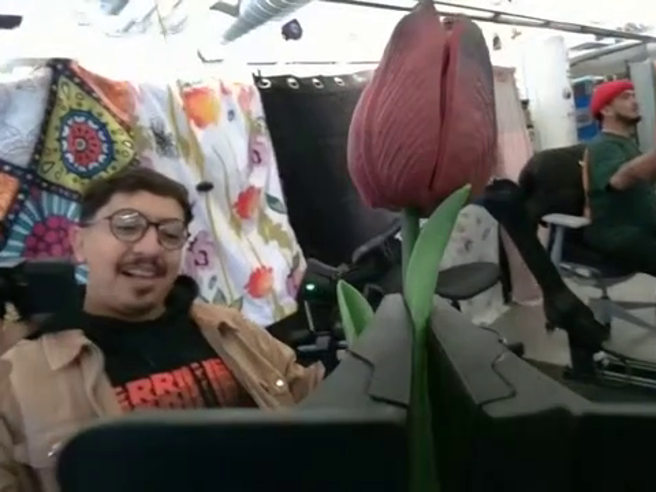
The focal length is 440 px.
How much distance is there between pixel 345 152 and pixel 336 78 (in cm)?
41.0

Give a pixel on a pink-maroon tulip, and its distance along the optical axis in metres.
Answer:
[424, 101], 0.104 metres

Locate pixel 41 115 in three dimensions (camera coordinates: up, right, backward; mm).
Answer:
(393, -857, -1379)

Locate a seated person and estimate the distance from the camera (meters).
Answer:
(636, 205), 2.106 meters

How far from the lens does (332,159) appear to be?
2288 mm

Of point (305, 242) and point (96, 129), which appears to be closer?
point (96, 129)

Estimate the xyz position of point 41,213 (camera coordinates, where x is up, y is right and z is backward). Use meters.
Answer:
(0.095, -0.845, -1.361)

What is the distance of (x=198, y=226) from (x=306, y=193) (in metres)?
0.600

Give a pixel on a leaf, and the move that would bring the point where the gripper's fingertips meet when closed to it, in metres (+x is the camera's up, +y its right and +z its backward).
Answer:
[433, 253], offset (0.016, 0.006, 0.009)

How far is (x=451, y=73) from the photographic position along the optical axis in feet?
0.343

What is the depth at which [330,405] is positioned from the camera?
5.8cm

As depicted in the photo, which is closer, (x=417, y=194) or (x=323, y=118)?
(x=417, y=194)

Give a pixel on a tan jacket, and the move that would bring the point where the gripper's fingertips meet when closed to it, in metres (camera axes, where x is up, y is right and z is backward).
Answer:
(67, 386), offset (-0.195, -0.412, -0.588)

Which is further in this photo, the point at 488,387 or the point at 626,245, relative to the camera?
the point at 626,245

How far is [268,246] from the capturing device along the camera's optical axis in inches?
79.00

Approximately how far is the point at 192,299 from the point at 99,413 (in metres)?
0.238

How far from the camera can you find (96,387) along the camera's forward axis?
70.8 cm

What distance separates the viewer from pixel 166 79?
5.534 ft

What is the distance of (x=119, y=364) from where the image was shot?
744mm

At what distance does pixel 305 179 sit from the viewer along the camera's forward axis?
2173mm

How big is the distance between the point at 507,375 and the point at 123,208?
74.7 centimetres
